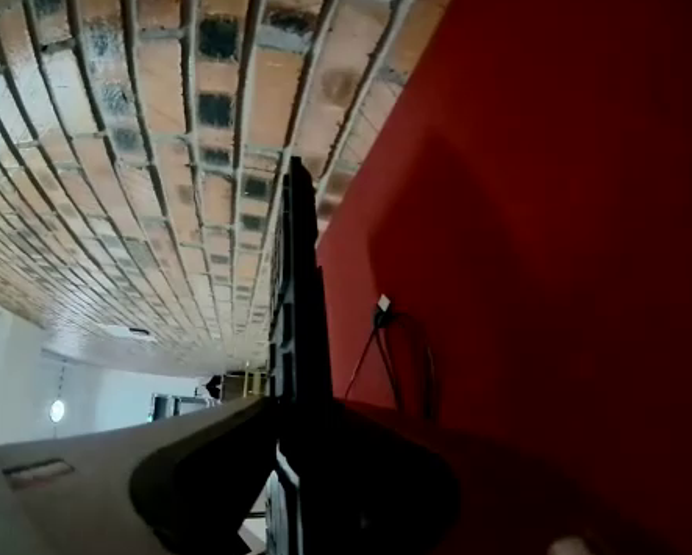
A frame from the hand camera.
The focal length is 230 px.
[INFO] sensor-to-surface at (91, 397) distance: 317.3 cm
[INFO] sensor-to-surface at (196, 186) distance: 28.5 cm
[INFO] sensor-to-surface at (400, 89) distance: 21.6 cm
